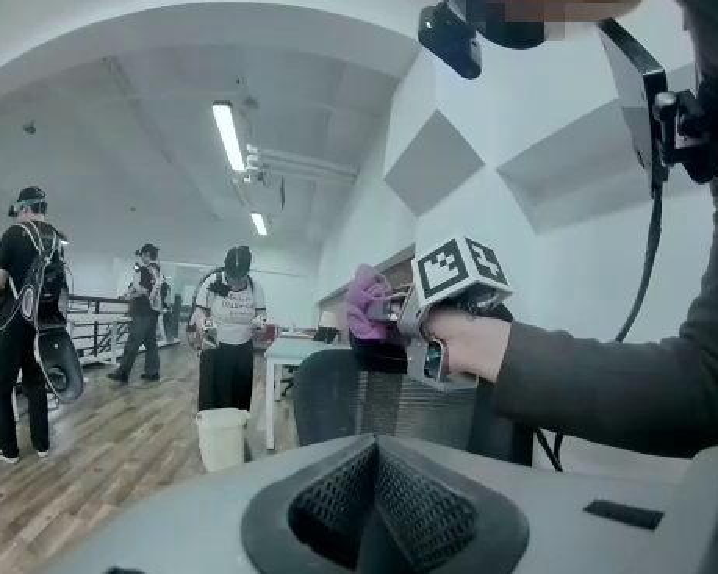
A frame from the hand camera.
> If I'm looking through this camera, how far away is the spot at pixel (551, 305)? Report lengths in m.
0.522 metres
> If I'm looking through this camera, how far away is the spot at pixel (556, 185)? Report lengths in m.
0.541 metres
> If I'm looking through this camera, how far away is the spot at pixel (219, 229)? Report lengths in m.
4.974 metres
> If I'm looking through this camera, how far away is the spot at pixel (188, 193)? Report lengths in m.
4.177 metres
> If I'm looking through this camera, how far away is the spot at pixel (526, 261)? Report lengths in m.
0.576 metres
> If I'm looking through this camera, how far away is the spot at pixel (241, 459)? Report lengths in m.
1.196 metres
